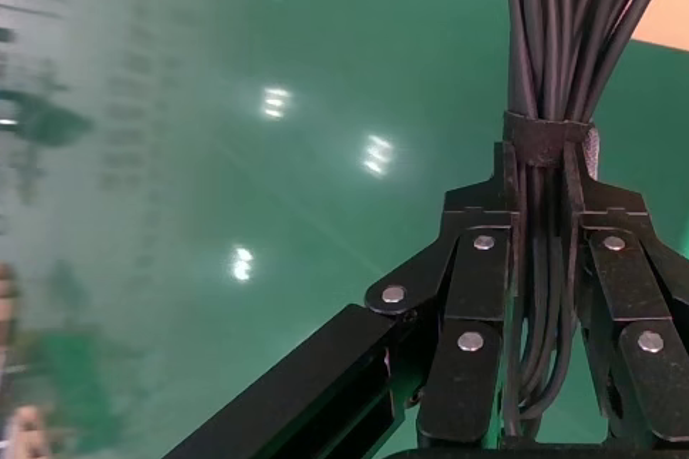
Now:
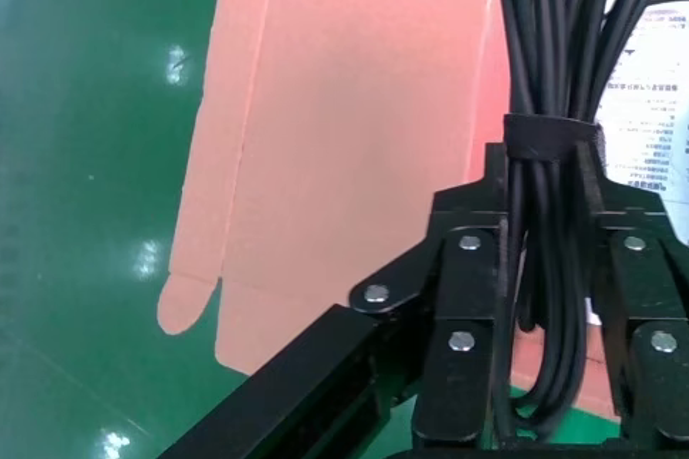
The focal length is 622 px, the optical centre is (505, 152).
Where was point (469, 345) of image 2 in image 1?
on the gripper
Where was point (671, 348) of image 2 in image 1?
on the gripper
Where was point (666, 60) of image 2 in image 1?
out of view
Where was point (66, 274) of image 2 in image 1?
out of view
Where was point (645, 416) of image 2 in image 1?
on the gripper
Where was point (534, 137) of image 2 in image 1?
moved
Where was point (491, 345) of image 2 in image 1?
on the gripper
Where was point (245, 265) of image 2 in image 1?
out of view
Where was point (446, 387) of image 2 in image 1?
on the gripper
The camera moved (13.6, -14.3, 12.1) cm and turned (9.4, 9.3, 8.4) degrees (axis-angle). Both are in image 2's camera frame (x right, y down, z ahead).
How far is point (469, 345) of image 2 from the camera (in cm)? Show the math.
Same point in image 1: it moves with the camera, so can't triangulate
Estimated depth ≈ 9.3 cm
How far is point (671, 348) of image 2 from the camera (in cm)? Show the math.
Same point in image 1: it moves with the camera, so can't triangulate
Estimated depth ≈ 9.2 cm
